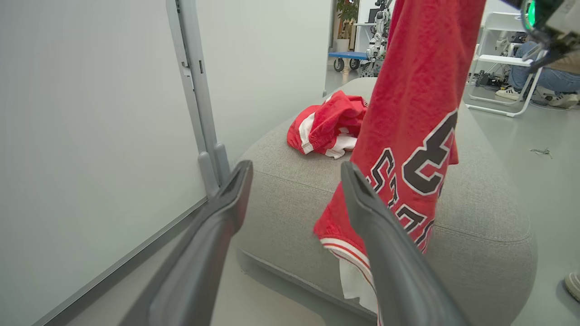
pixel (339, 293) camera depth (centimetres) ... 39
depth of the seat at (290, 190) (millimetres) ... 381
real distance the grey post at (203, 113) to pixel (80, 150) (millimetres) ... 296
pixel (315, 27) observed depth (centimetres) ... 104
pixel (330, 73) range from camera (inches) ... 111
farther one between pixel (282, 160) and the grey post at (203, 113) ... grey post at (203, 113)
